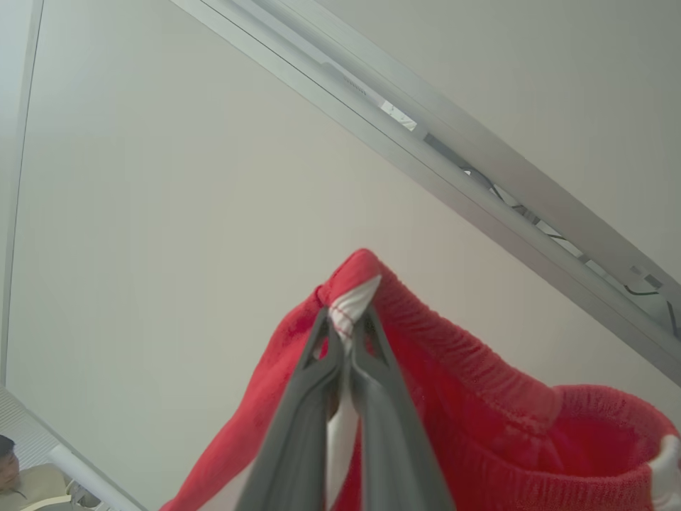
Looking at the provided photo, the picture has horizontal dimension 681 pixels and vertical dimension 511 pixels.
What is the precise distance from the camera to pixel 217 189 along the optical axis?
0.454 metres

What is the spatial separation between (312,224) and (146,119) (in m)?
0.253

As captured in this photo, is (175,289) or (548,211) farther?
(175,289)

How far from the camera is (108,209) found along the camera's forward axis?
1.654 ft

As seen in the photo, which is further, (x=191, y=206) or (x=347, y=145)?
(x=191, y=206)

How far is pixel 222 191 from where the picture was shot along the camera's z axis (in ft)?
1.485

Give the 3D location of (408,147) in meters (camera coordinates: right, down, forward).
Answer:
(0.070, -0.112, 0.374)

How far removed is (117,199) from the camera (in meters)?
0.496

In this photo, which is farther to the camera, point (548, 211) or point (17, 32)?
point (17, 32)

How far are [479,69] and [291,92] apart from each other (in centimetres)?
19.2

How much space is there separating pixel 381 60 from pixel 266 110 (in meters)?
0.138

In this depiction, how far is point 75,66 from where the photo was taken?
467 mm

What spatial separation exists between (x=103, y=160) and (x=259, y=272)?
0.267m

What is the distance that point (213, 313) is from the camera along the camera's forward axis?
49.1 cm

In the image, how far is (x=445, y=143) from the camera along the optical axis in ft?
1.189

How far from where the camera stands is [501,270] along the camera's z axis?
1.204 feet

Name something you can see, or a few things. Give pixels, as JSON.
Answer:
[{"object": "person", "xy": [3, 472]}]

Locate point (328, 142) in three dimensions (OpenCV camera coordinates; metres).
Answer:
(-0.014, -0.124, 0.397)
